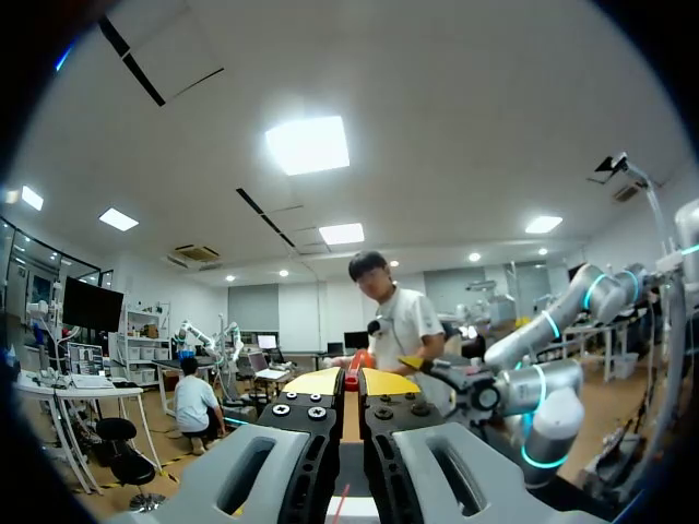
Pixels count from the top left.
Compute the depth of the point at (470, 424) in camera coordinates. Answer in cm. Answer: Around 31.4 cm.
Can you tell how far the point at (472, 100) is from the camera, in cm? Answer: About 119.8 cm.
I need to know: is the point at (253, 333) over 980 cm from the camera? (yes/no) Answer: No
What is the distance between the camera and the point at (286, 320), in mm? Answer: It's about 5145 mm away.
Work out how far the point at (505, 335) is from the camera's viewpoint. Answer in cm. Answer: 209.1 cm, roughly.
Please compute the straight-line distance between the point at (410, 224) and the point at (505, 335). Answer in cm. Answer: Looks like 204.9 cm.
